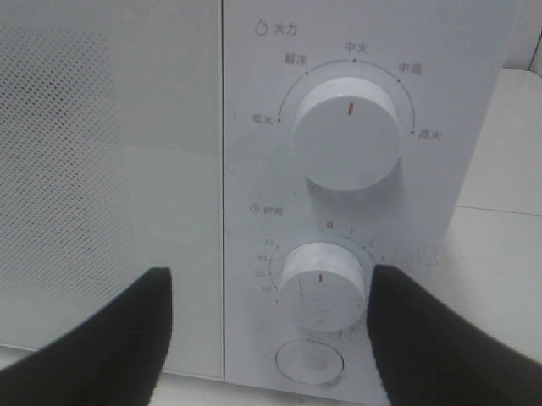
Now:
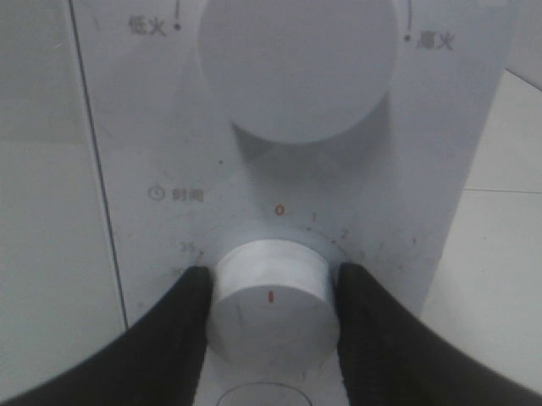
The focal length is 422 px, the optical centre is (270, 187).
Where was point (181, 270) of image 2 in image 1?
[263, 257]
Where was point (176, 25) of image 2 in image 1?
[278, 119]
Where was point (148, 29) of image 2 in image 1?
[263, 120]
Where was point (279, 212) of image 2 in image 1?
[329, 226]
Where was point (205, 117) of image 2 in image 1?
[289, 168]
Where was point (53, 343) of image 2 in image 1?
[176, 298]
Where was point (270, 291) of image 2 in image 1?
[320, 274]
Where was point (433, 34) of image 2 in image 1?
[427, 131]
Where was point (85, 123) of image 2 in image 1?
[220, 166]
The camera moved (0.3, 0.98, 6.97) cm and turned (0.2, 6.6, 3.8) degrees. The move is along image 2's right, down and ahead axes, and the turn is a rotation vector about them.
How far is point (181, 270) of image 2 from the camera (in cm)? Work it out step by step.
Match in image 1: (263, 257)
Lens distortion: small
With the camera's turn undone = (263, 257) rotated by (-0.2, -6.6, -3.8) degrees = (219, 261)
Disparity in x = 219 - 181 = 38 px
Pixels from centre = 219 - 270 = -51 px
Depth = (focal length * move right - pixels from centre * move ahead) / disparity = (422 * 0.3 - (-51) * 6.97) / 38 = (126.6 - (-355.47)) / 38 = 482.07 / 38 = 12.7 cm
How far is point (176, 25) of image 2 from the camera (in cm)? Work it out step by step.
Match in image 1: (278, 119)
Lens distortion: small
With the camera's turn undone = (278, 119) rotated by (-0.2, -6.6, -3.8) degrees = (225, 121)
Disparity in y = 121 - 25 = 96 px
Pixels from centre = 121 - 187 = -66 px
Depth = (focal length * move down - pixels from centre * move ahead) / disparity = (422 * 0.98 - (-66) * 6.97) / 96 = (413.56 - (-460.02)) / 96 = 873.58 / 96 = 9.1 cm
